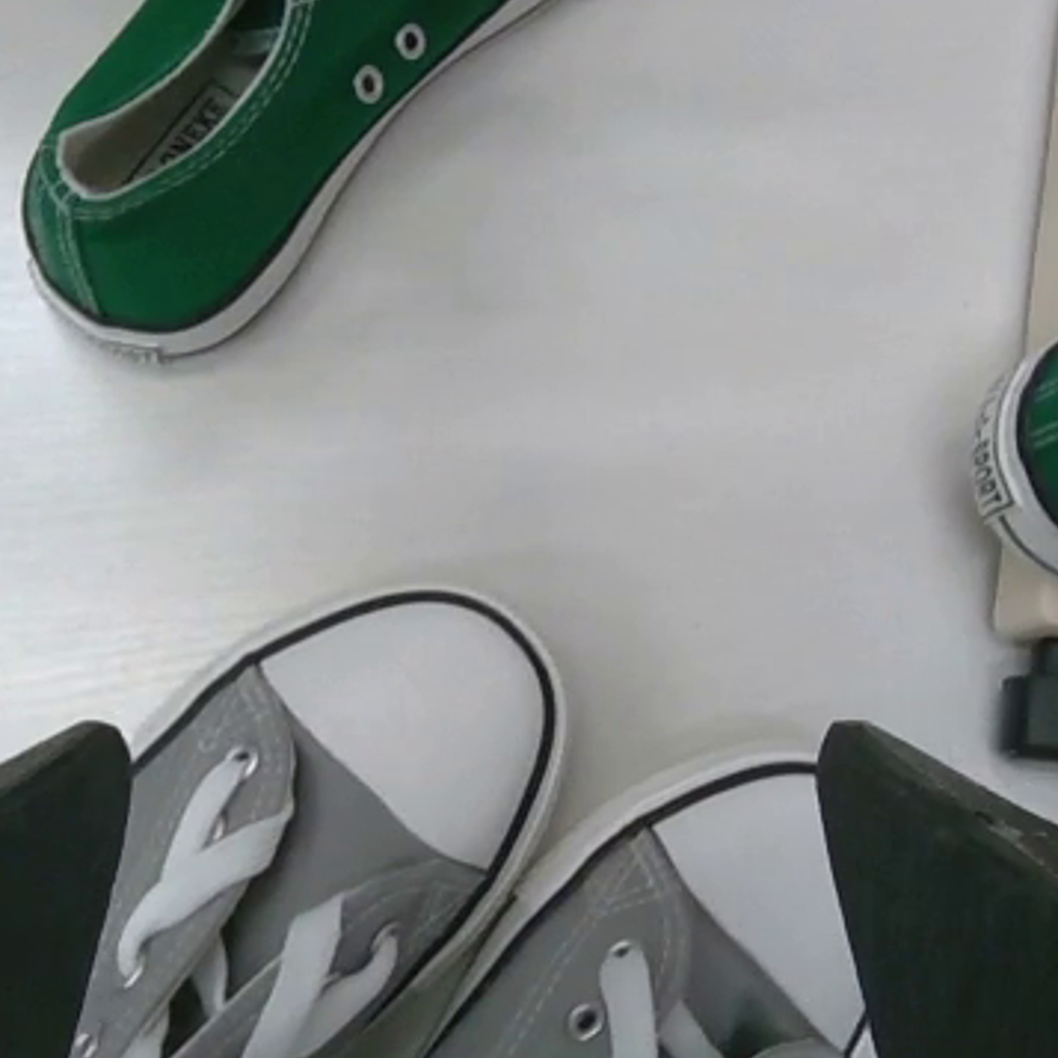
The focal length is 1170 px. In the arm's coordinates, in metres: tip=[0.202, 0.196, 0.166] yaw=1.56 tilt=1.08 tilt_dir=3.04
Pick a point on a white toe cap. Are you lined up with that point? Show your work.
White toe cap: at (425, 691)
Spot straight below the gripper: (391, 796)
Gap right in the image: about 0.008 m
Gap up in the image: about 0.023 m
Image right, in the arm's axes = (cos(yaw), sin(yaw)) = (cos(1.56), sin(1.56)) = (0.011, 1.000)
Image up, in the arm's axes = (-sin(yaw), cos(yaw)) = (-1.000, 0.011)
Move = gap right * image right + gap up * image up = 0.008 * (0.011, 1.000) + 0.023 * (-1.000, 0.011) = (-0.023, 0.008) m
Goal = tip + move = (0.202, 0.196) + (-0.023, 0.008) = (0.179, 0.204) m
Distance to move = sqrt((-0.023)^2 + 0.008^2) = 0.024 m
Lined up (within 0.02 m)? 0.024 >= 0.02, so no
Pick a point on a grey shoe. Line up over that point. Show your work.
Grey shoe: at (345, 789)
Spot straight below the gripper: (391, 796)
Gap right in the image: about -0.010 m
Gap up in the image: about 0.001 m
Image right, in the arm's axes = (cos(yaw), sin(yaw)) = (cos(1.56), sin(1.56)) = (0.011, 1.000)
Image up, in the arm's axes = (-sin(yaw), cos(yaw)) = (-1.000, 0.011)
Move = gap right * image right + gap up * image up = -0.010 * (0.011, 1.000) + 0.001 * (-1.000, 0.011) = (-0.001, -0.010) m
Goal = tip + move = (0.202, 0.196) + (-0.001, -0.010) = (0.201, 0.186) m
Distance to move = sqrt((-0.001)^2 + (-0.010)^2) = 0.010 m
Lined up to begin with (within 0.02 m)? 0.010 < 0.02, so yes
